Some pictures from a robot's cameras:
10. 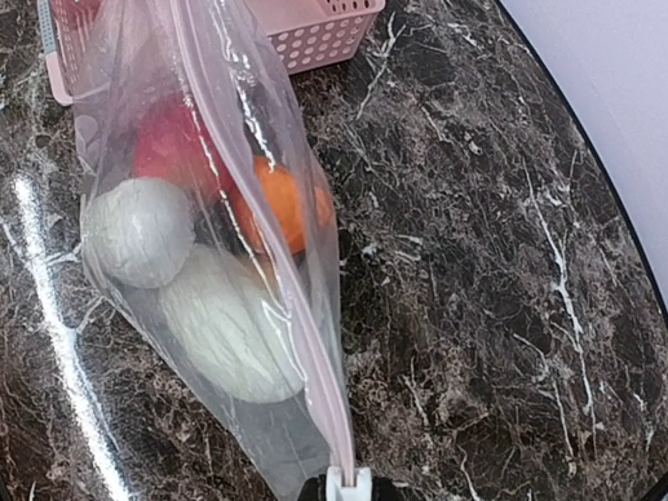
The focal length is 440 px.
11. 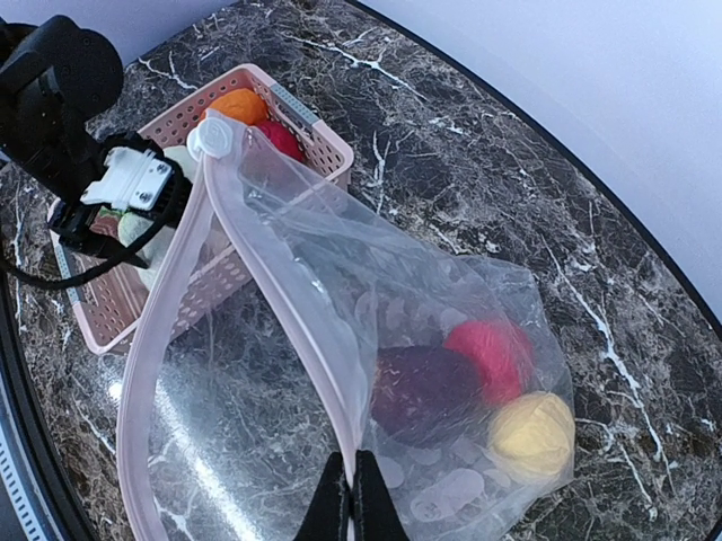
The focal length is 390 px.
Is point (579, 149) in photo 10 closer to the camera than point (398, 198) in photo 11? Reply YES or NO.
NO

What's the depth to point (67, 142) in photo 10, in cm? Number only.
35.4

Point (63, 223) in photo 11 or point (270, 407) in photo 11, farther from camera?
point (270, 407) in photo 11

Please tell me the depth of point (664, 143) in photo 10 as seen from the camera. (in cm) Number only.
40.0

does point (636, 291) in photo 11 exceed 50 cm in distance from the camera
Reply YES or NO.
NO

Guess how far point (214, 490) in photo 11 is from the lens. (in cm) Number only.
30.9

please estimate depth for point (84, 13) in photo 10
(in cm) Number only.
38.5

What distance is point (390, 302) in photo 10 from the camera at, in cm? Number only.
37.2

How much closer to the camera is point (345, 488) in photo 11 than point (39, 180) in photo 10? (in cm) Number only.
25.9

